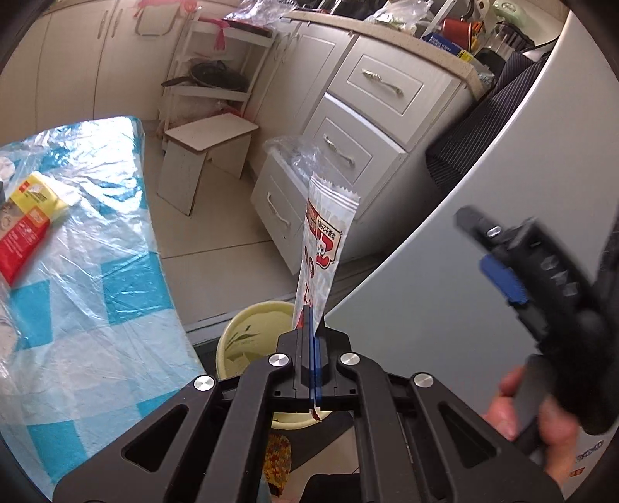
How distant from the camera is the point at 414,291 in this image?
35.6cm

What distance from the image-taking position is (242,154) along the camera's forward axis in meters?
0.901

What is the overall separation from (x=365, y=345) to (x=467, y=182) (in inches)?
14.29

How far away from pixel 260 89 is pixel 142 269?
96.0 centimetres

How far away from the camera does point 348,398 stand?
0.069 meters

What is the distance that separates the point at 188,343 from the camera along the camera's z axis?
143 millimetres

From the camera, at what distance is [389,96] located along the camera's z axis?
44.8cm

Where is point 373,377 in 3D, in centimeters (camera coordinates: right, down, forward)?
(2.2, 4.3, 7.1)

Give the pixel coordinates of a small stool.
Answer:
[209, 154]

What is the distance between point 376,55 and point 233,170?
2.428 ft

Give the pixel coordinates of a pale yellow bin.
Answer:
(247,329)

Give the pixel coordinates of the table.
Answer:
(96, 290)

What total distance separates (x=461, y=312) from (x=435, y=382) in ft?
1.005

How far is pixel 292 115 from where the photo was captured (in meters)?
0.709

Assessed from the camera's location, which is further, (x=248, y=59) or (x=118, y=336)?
(x=248, y=59)

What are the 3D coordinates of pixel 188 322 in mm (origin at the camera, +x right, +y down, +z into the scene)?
(-304, 180, 538)

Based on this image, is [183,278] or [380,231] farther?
[380,231]

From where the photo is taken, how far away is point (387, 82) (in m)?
0.438

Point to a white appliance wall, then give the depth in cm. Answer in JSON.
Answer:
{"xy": [444, 290], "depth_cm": 31.7}

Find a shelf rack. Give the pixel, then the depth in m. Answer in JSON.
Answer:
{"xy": [212, 93], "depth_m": 0.762}

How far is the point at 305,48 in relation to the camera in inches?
23.39
